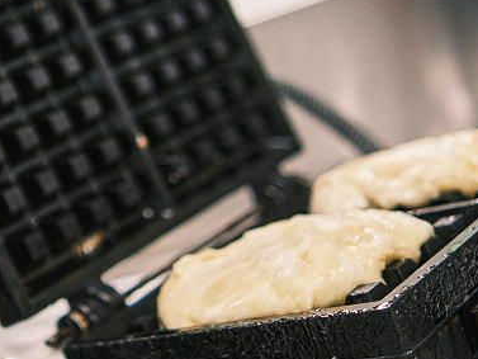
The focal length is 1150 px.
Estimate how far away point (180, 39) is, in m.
0.72
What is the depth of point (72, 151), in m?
0.64
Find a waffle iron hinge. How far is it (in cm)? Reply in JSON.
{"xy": [116, 303], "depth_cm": 58.8}
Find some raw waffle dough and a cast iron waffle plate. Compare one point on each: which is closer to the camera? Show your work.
Raw waffle dough: pixel (287, 267), depth ≈ 50.1 cm
Cast iron waffle plate: pixel (361, 334), depth ≈ 44.5 cm
Comparison: 44.5 < 50.1
Closer: cast iron waffle plate
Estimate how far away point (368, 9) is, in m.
0.86
